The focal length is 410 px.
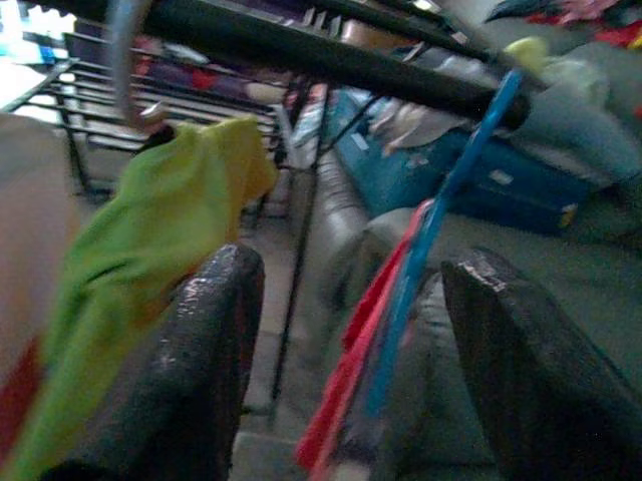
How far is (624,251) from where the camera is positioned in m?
0.84

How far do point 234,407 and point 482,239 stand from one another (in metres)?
0.67

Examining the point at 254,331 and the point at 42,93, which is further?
the point at 42,93

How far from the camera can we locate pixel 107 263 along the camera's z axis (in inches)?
6.52

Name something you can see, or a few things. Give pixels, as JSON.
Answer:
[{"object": "blue hanger", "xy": [441, 210]}]

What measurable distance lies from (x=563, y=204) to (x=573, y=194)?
2.8 cm

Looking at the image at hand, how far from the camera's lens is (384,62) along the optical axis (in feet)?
0.62

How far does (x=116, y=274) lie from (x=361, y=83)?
0.14m

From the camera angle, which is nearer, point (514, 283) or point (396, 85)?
point (514, 283)

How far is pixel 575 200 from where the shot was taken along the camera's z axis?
0.84 m

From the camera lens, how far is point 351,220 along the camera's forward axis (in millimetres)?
850

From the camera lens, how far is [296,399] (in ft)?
3.09

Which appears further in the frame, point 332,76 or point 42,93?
point 42,93

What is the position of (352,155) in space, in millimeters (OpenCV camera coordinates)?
(75, -192, 960)

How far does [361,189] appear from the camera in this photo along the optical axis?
89.7 centimetres

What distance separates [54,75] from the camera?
0.79 m

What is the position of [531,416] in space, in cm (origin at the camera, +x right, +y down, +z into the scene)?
(3.3, 2.8, 6.3)

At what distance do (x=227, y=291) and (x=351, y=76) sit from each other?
0.14 meters
